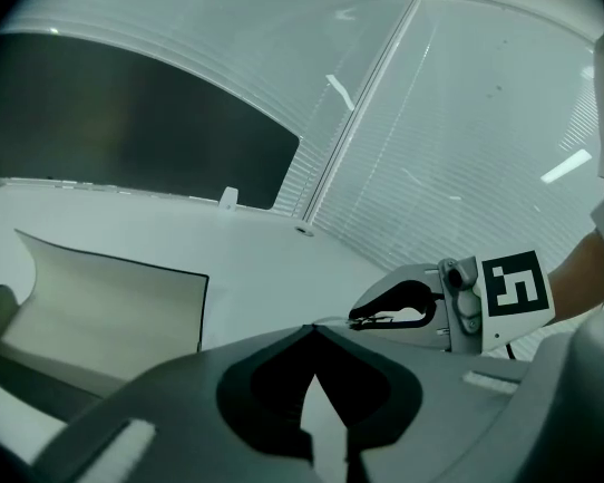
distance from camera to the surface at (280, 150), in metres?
Around 0.426 metres.
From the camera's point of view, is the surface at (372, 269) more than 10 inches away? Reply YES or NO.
YES
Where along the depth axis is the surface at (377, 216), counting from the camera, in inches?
Roughly 20.5 inches from the viewpoint.
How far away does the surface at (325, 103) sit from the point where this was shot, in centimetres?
Its depth is about 45.8 centimetres.
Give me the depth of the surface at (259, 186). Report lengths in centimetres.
Close to 44.2 centimetres.
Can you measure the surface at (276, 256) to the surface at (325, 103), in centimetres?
51.5 centimetres or so.
